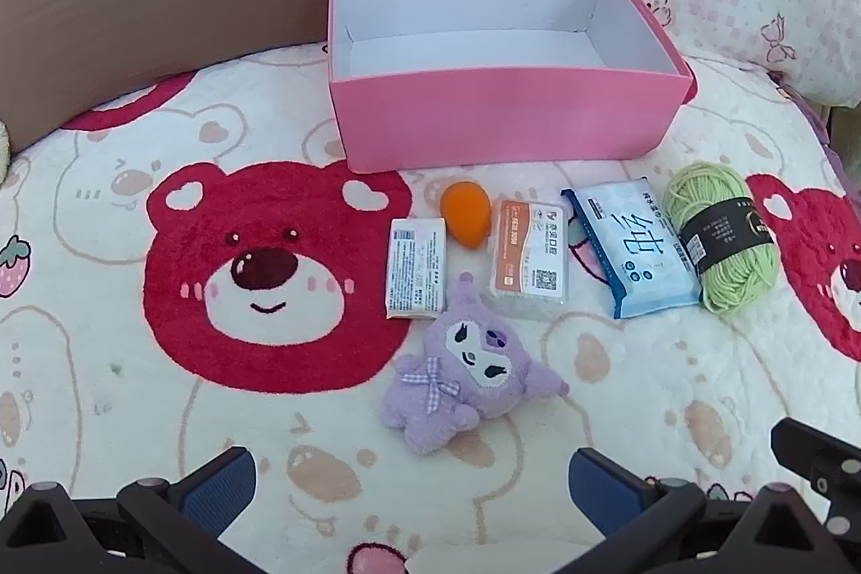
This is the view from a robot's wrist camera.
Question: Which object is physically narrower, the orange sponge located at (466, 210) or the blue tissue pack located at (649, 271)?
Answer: the orange sponge

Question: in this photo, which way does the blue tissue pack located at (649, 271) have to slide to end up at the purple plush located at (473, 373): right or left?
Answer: left

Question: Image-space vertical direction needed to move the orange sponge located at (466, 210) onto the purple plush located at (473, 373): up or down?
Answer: down

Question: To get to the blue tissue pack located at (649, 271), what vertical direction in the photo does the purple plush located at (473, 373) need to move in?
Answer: up

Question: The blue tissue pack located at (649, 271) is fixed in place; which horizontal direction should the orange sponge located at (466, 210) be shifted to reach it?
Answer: right

